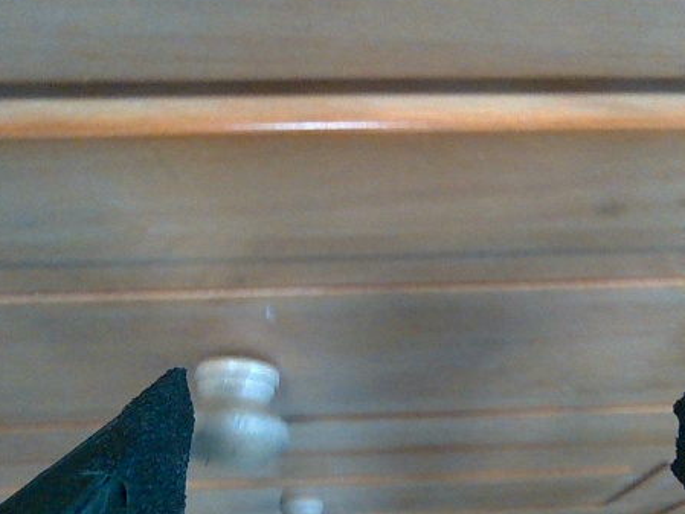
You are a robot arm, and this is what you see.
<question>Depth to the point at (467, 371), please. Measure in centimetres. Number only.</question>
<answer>13.7</answer>
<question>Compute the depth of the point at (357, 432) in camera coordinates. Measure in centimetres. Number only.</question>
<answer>17.3</answer>
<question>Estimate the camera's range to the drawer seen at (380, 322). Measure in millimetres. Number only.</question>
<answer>118</answer>
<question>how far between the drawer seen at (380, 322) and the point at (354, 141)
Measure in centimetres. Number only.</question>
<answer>4.9</answer>
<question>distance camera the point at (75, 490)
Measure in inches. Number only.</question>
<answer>2.8</answer>
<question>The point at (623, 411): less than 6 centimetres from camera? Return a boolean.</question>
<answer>false</answer>
